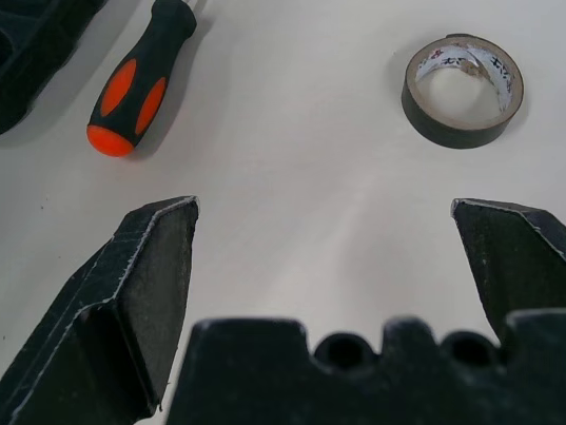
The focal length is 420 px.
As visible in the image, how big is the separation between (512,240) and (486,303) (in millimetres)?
18

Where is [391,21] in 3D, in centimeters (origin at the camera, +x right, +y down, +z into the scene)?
(5.6, -9.8, 21.0)

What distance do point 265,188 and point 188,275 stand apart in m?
0.106

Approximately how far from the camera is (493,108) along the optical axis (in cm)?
18.4

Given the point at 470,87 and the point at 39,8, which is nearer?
the point at 470,87

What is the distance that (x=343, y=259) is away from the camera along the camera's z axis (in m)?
0.182

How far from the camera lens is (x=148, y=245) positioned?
71 mm

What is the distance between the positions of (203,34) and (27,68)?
0.092m

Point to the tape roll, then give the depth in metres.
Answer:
[463,90], 0.187 metres

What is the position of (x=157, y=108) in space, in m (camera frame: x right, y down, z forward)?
(-0.063, -0.053, 0.213)

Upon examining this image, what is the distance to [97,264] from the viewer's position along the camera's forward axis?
2.61 inches

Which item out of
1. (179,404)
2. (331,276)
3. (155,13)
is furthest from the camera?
(155,13)

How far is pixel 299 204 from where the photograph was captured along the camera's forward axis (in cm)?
19.3

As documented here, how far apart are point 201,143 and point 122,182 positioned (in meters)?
0.043

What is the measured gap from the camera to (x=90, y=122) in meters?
0.197

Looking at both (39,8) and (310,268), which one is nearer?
(310,268)

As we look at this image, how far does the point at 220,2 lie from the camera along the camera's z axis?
9.09 inches

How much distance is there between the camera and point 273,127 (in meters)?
0.204
